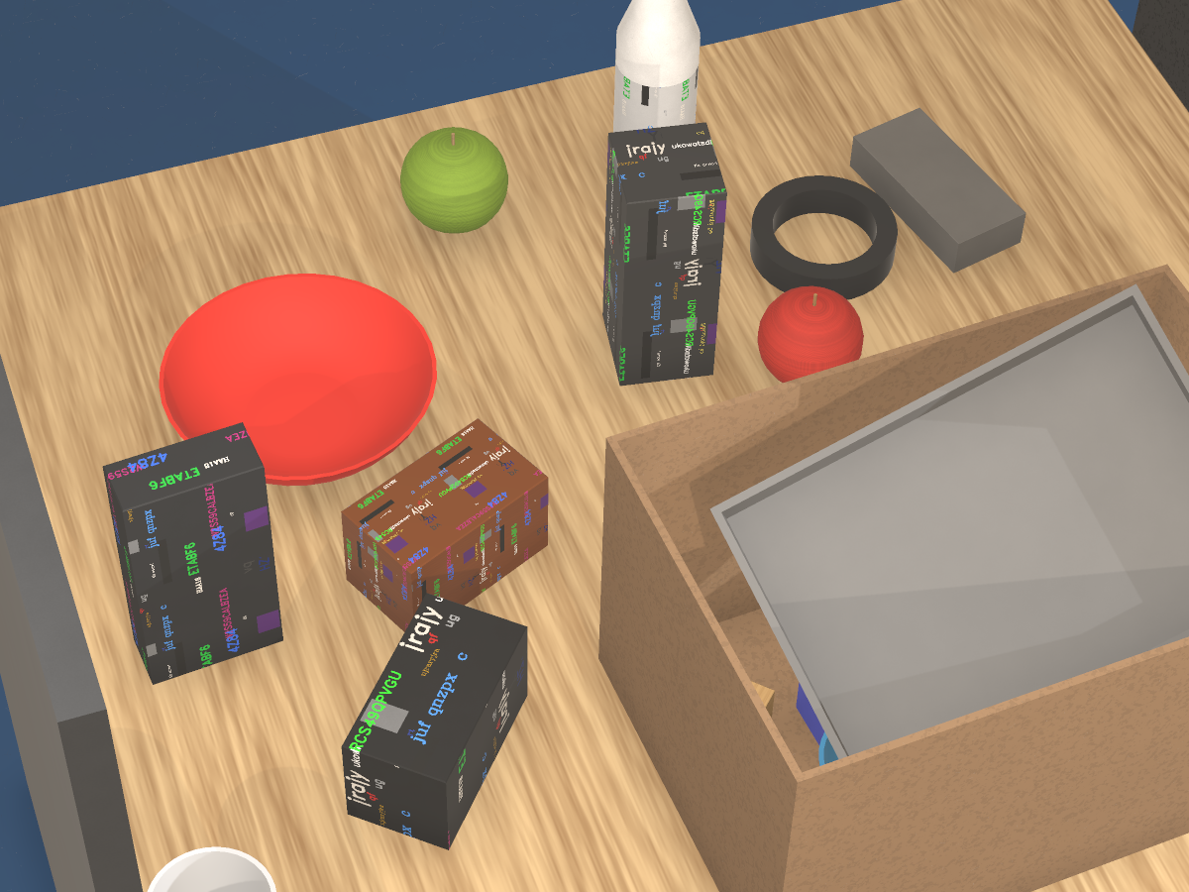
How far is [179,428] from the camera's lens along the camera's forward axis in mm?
1859

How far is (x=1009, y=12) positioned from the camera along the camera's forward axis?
2220 mm

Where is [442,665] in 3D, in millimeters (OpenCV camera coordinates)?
(-93, 134, 1703)

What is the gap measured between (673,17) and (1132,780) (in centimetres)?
64.4

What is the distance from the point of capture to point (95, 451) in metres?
1.907

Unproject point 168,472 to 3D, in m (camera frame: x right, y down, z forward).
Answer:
(-0.255, 0.016, 1.666)

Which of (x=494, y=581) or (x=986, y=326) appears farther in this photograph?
(x=494, y=581)

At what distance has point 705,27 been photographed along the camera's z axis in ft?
10.909

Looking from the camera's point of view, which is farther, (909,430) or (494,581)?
(494,581)

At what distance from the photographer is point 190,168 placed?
2087 mm

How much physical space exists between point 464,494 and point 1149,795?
1.544 ft

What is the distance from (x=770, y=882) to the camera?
62.29 inches

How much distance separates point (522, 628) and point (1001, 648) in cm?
29.7

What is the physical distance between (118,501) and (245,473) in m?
0.077

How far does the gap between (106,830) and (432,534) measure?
2.014 feet

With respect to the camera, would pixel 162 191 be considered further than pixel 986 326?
Yes

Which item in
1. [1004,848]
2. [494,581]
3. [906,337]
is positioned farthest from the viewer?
[906,337]

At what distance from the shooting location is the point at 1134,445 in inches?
64.62

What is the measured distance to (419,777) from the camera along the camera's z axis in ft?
5.430

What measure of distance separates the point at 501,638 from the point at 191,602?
0.196 meters

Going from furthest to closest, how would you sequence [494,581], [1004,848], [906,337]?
[906,337]
[494,581]
[1004,848]

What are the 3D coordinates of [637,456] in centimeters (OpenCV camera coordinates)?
(2.6, 0.6, 165.1)

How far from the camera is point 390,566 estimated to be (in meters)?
1.770
